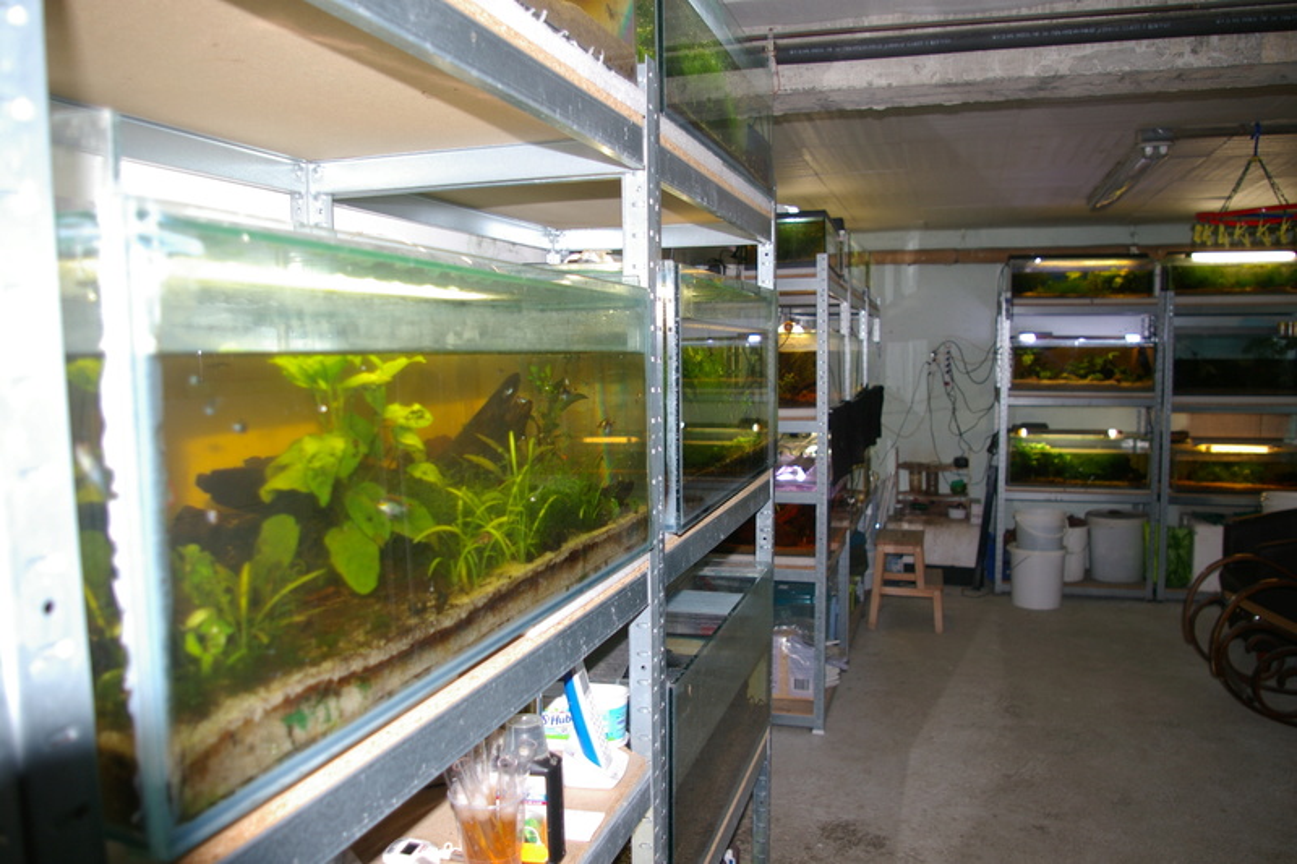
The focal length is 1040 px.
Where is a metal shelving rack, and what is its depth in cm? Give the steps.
Pixel: (826, 493)
Endpoints: (816, 730), (826, 253)
Size in pixels = √((826 − 816)² + (730 − 253)²) = 477 px
Physical size ≈ 201.4 cm
Depth = focal length × physical size / size in pixels = 1040 × 201.4 / 477 = 439.1 cm
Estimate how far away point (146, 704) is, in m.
0.767
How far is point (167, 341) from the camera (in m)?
0.769
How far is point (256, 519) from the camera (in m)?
0.885
